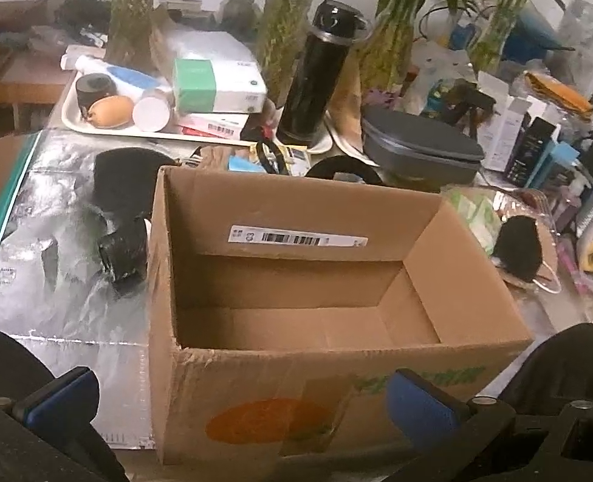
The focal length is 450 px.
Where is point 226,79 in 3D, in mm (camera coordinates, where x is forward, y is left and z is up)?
(633, 99, 240)

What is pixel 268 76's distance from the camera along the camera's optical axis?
750 mm

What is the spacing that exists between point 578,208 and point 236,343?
672 millimetres

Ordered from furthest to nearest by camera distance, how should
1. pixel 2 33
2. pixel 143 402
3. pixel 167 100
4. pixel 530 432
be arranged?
pixel 2 33, pixel 167 100, pixel 143 402, pixel 530 432

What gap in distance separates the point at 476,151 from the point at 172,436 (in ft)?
2.172

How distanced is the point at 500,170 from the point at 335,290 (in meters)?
0.581

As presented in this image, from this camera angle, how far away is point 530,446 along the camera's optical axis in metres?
0.083

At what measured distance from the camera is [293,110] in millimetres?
677

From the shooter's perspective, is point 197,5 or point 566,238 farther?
point 197,5

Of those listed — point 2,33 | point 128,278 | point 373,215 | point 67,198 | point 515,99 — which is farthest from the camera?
point 2,33

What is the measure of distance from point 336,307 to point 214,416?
24.9 centimetres

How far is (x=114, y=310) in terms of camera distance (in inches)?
16.07

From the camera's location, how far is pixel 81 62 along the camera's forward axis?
2.194 feet

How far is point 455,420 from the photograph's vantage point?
0.096 meters

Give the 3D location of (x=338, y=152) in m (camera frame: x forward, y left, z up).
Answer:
(0.746, -0.071, 0.148)

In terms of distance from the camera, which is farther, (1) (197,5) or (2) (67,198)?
(1) (197,5)

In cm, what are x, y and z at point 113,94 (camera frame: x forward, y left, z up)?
(63.2, 27.7, 23.1)

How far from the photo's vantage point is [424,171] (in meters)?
0.698

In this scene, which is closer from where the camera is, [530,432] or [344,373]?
[530,432]

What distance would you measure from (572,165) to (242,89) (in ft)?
2.036

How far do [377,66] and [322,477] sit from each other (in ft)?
2.355

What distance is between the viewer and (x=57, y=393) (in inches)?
3.82

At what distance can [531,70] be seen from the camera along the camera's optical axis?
0.975m
